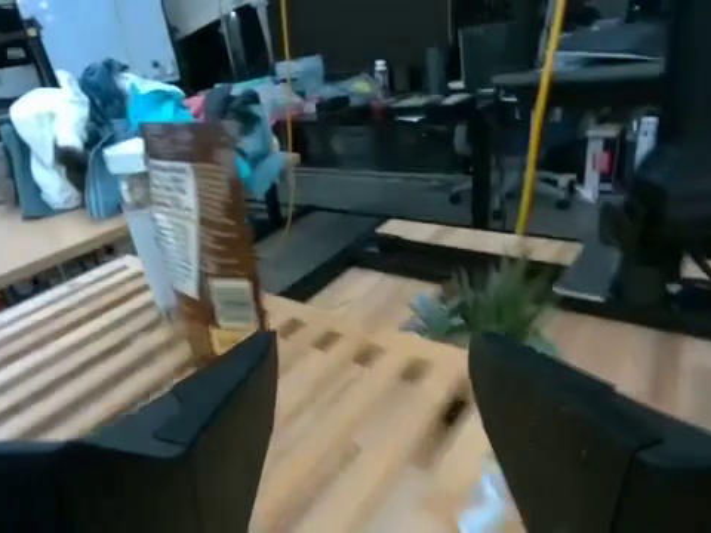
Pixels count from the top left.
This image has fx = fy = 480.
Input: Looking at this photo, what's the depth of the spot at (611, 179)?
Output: 3.05 meters.
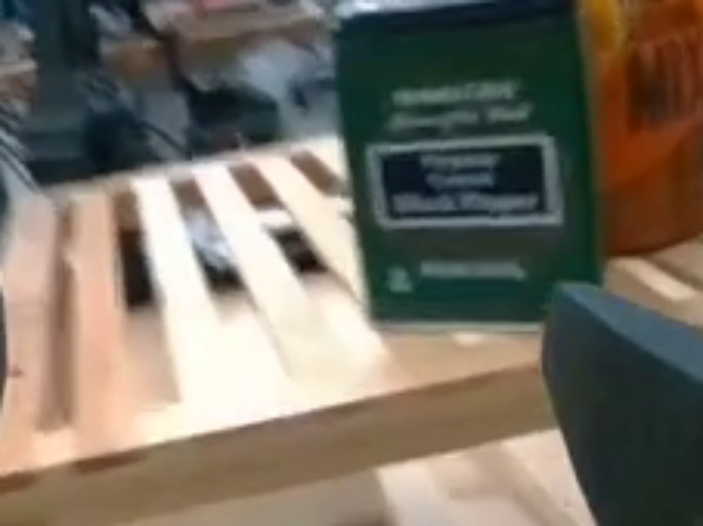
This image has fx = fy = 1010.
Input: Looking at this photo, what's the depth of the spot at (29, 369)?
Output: 0.26 meters.
